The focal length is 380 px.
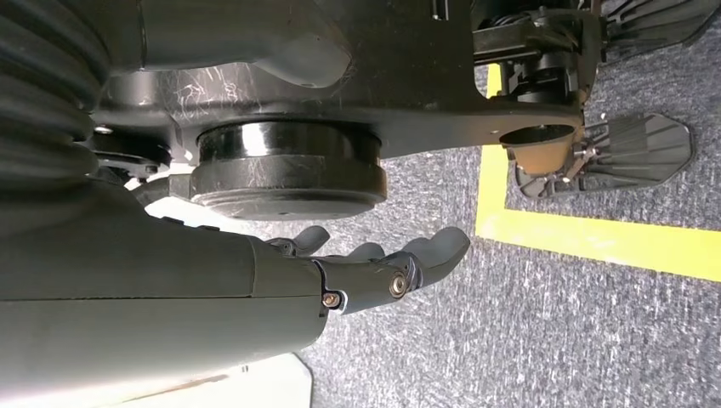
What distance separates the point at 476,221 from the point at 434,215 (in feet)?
0.342

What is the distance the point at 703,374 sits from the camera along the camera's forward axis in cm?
49.5

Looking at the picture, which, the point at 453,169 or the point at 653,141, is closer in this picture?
the point at 653,141

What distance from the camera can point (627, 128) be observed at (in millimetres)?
557

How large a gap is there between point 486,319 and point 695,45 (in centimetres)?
53.4

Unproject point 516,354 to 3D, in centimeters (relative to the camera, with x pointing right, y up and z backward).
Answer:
(27.9, -27.9, -68.3)

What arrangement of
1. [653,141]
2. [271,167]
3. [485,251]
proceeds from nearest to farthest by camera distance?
[271,167] < [653,141] < [485,251]

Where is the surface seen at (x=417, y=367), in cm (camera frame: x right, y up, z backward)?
(12.3, -37.6, -84.9)

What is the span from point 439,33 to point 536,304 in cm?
59.0

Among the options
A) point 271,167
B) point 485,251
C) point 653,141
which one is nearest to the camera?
point 271,167

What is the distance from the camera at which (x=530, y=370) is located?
2.175 ft

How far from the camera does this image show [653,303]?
54.0 cm

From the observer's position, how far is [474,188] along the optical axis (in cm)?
76.4

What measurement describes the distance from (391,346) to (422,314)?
0.431ft

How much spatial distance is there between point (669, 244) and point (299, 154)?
0.575 m

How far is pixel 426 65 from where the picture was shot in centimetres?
20.8

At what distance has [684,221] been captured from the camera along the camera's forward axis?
0.518 metres

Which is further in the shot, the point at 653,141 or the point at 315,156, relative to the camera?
the point at 653,141

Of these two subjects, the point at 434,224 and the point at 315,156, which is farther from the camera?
the point at 434,224

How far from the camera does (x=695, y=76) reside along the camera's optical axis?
20.05 inches

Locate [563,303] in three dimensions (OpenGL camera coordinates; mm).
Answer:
(335, -172, -630)

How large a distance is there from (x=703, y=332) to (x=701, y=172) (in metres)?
0.213

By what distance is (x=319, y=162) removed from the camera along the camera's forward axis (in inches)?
8.02
